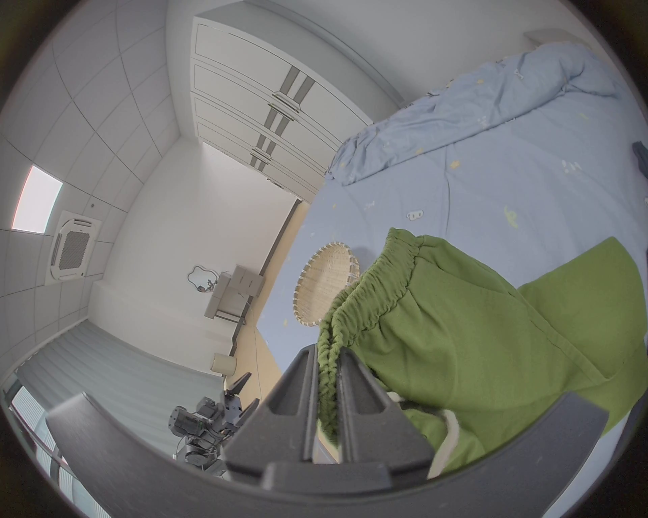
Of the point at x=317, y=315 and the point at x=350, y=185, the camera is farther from the point at x=350, y=185.
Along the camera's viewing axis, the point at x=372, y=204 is 68 centimeters out.
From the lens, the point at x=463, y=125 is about 35 centimeters away.
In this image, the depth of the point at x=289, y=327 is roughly 78 centimeters.
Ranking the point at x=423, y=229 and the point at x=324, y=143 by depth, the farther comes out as the point at x=324, y=143.
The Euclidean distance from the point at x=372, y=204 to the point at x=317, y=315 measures 48 centimeters.
